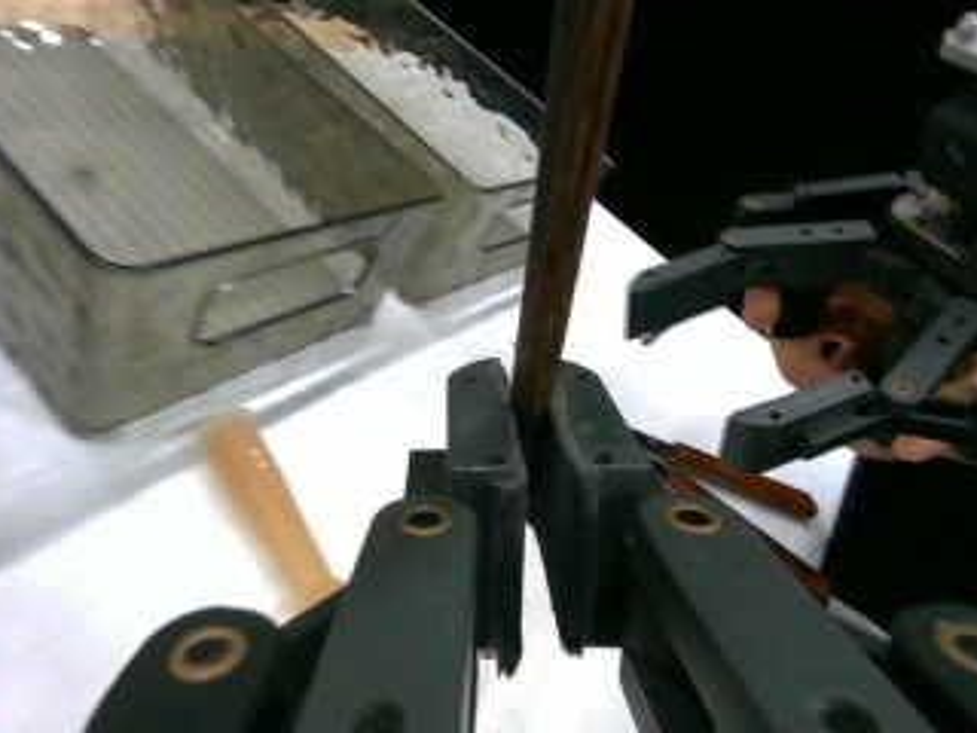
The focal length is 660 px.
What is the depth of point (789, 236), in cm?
22.3
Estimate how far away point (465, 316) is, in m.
0.365
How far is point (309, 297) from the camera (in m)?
0.310
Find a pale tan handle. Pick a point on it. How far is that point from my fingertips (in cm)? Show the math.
Where the fingertips would meet: at (524, 405), depth ~ 11.2 cm
Pale tan handle: at (245, 465), depth ~ 22.2 cm
Ahead = object depth - fingertip depth = 22.2 - 11.2 = 11.0 cm
Right of the fingertips ~ -8.3 cm
Down from the fingertips ~ 2.7 cm
Total distance = sqrt(ahead**2 + right**2 + down**2) = sqrt(11.0**2 + (-8.3)**2 + 2.7**2) = 14.0 cm
